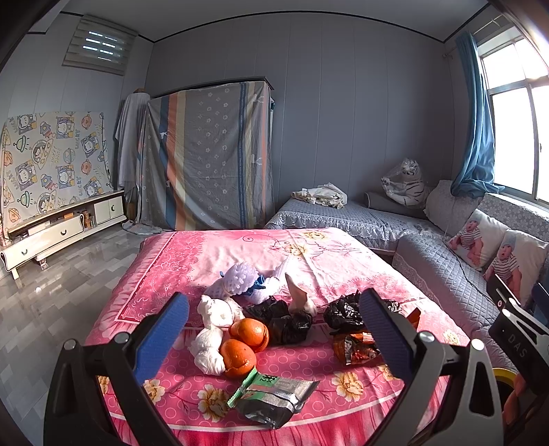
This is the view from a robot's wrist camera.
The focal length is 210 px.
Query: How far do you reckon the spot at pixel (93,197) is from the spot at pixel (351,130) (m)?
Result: 3.19
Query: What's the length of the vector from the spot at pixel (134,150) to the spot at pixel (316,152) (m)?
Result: 2.31
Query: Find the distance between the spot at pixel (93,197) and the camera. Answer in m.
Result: 1.91
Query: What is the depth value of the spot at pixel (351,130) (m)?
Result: 2.14
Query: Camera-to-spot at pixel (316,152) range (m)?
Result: 2.29
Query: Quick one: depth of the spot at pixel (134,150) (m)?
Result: 2.24
